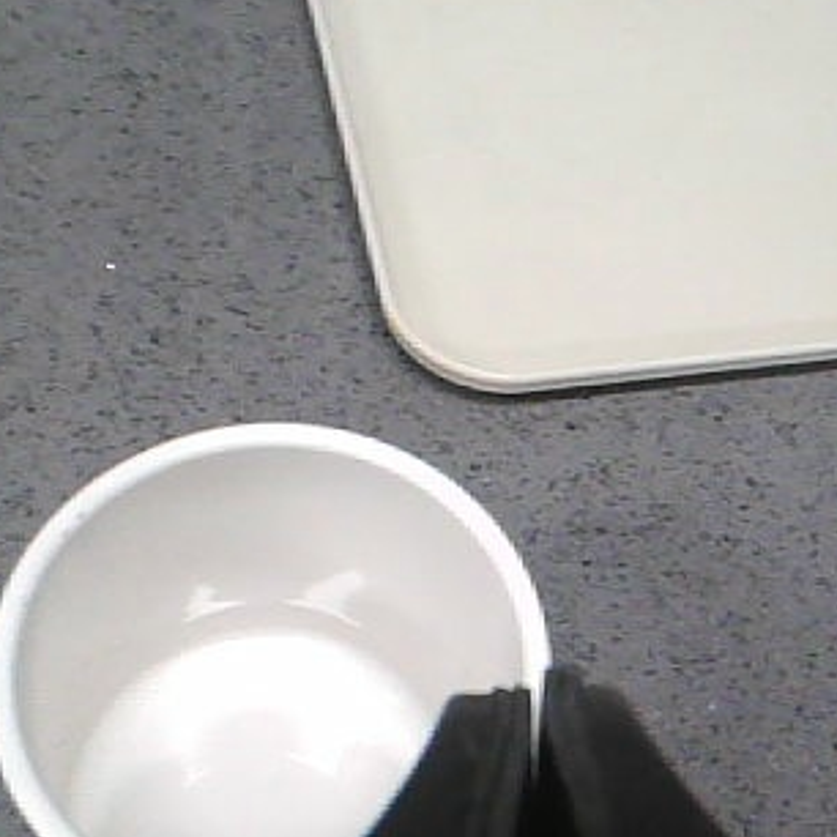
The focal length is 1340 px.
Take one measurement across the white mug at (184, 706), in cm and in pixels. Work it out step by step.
Actual span ~ 9.6 cm
Endpoints: (38, 835), (445, 477)
Apparent span = sqrt((445 - 38)**2 + (835 - 477)**2) = 542 px
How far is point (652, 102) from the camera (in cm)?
45.1
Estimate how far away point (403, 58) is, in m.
0.440
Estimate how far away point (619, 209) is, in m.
0.422
